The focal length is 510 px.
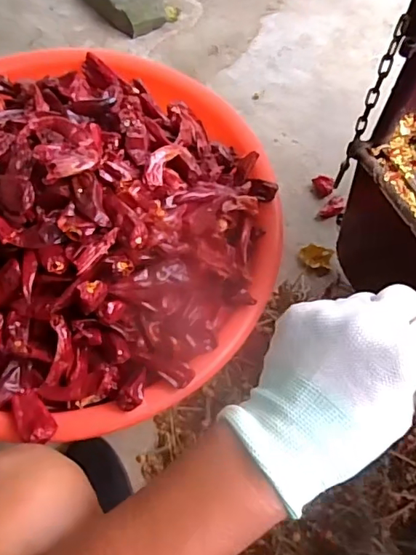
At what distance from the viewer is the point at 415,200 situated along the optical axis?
484 millimetres

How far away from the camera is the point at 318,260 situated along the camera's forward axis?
0.895 meters

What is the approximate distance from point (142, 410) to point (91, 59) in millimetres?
527

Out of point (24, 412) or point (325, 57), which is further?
point (325, 57)

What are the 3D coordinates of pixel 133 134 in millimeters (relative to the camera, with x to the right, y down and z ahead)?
(-92, -176, 621)

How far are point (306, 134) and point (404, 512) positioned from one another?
68.1 centimetres

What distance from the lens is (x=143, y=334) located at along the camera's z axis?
2.033 ft

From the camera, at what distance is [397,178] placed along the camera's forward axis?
49.6 centimetres

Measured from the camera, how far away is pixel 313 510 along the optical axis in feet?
2.096

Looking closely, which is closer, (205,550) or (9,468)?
(205,550)

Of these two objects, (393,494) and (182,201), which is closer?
(182,201)

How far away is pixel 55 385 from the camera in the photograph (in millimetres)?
581

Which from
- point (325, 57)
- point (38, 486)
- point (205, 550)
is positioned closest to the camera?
point (205, 550)

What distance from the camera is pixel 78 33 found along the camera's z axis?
3.489 feet

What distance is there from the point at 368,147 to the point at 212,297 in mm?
240

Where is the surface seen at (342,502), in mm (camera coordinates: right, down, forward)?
(166, 278, 644)

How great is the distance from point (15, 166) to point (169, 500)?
0.451 m

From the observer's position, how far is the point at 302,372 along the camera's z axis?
270 millimetres

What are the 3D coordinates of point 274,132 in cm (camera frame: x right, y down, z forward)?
(13.4, -29.2, 102.3)

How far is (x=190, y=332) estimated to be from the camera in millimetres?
601

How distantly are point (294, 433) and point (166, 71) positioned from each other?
0.666 meters

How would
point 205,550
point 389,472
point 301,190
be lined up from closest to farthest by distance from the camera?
point 205,550, point 389,472, point 301,190

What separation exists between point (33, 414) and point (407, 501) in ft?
1.617
